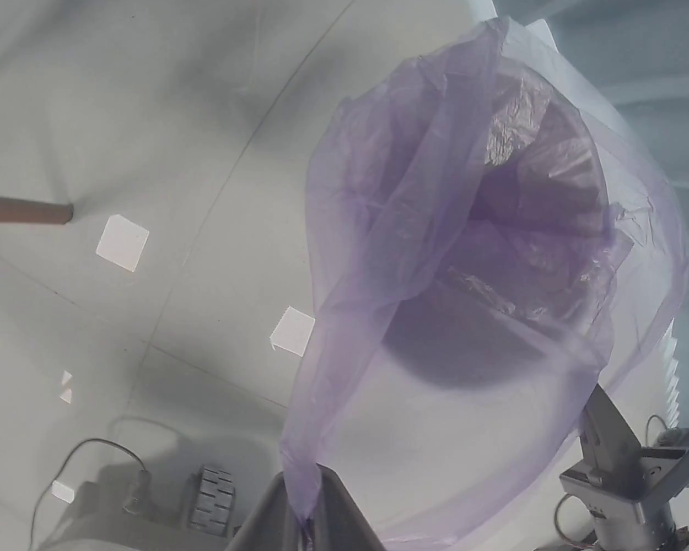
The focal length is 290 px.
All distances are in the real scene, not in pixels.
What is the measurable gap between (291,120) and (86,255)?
325 mm

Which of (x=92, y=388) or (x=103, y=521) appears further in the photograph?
(x=92, y=388)

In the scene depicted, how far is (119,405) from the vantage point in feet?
1.11

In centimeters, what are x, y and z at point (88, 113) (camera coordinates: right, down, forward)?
(-31.7, -23.1, 26.1)

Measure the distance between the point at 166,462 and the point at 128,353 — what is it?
0.23m

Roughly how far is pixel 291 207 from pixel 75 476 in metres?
0.67

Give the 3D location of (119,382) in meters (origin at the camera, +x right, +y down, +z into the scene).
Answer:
(-0.344, 0.156, 0.333)

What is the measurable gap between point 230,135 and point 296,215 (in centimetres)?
13.0

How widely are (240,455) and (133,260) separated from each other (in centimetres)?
36.5

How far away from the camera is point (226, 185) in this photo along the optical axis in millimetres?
333

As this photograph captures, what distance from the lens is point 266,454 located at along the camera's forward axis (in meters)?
0.42

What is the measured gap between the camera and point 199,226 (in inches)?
13.10

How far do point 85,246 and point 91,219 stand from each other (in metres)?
0.04

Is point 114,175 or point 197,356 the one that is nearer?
point 114,175

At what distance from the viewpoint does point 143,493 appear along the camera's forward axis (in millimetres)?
290

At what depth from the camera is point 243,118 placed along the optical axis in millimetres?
323

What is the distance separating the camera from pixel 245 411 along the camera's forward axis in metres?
0.40

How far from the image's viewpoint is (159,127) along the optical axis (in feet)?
0.97

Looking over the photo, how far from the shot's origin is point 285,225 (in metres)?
0.36

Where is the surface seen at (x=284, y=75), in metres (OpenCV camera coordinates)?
(-0.066, -0.255, 0.324)
